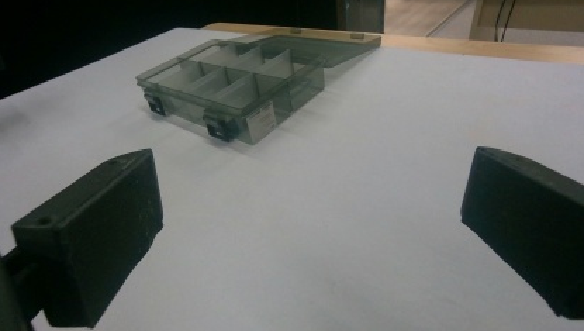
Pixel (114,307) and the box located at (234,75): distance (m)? 0.254 metres.
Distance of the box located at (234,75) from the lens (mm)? 349 millimetres.
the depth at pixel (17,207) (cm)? 28.1 centimetres.
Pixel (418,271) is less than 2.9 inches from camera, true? No.
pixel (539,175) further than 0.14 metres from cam No.
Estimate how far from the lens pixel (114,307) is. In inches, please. 7.4 inches.
